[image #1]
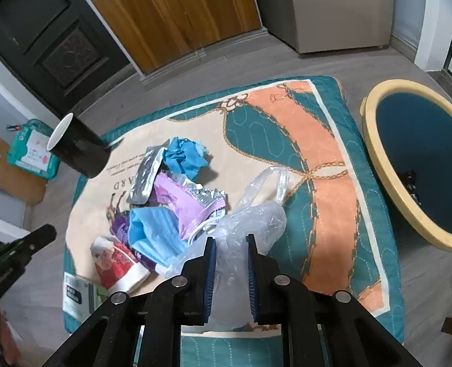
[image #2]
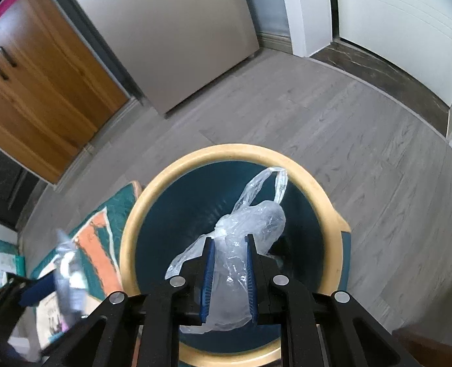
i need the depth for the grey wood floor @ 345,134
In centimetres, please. 50.0 cm
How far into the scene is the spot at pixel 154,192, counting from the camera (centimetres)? 25.9 cm
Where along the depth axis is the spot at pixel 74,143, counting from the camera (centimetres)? 74.3 cm
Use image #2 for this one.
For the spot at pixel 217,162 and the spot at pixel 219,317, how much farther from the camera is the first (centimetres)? 13.9 cm
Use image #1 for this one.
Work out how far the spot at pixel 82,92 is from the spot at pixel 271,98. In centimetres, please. 157.8 cm
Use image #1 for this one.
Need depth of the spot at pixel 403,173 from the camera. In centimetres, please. 30.3 cm
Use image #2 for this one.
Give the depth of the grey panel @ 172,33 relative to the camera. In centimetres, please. 53.4 cm
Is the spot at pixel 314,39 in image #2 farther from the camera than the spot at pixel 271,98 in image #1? yes
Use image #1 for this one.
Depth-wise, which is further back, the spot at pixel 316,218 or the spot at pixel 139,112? the spot at pixel 139,112
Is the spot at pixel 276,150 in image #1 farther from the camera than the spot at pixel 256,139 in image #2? no
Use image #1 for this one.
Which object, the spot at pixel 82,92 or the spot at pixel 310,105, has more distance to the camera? the spot at pixel 82,92
